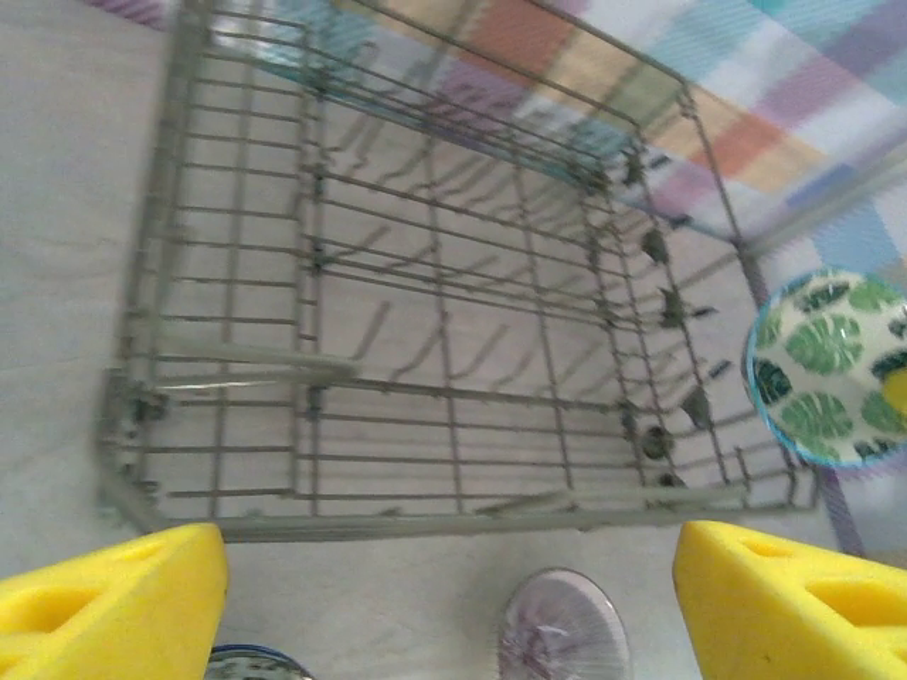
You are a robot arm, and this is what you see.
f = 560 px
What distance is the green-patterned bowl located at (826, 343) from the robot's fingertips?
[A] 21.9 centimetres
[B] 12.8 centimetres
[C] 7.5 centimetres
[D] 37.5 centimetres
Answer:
[D]
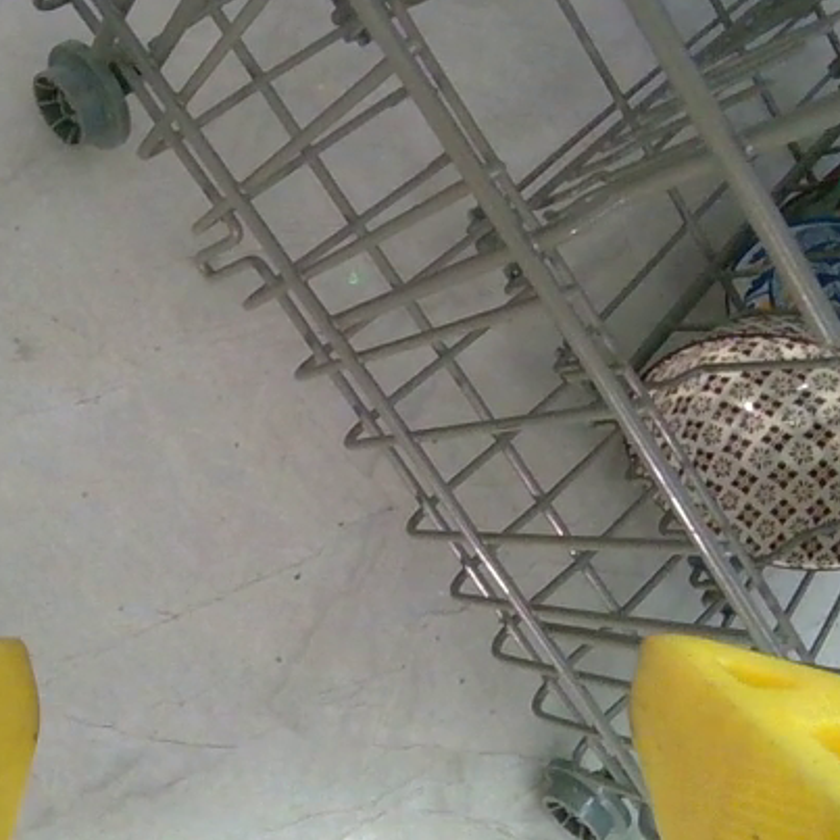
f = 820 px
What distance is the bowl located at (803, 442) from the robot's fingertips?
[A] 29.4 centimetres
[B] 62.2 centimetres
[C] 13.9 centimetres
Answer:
[A]
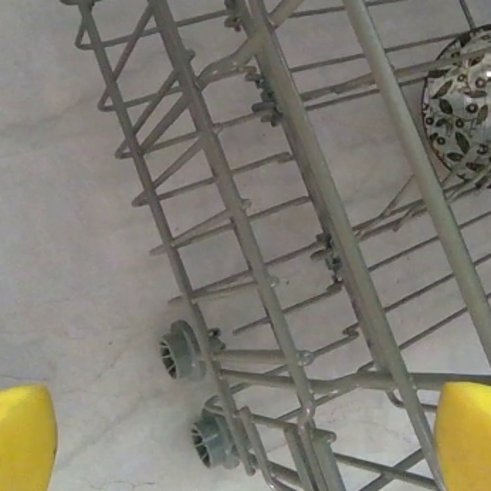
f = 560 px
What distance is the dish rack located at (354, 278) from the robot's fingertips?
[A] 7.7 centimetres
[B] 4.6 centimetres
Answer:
[A]
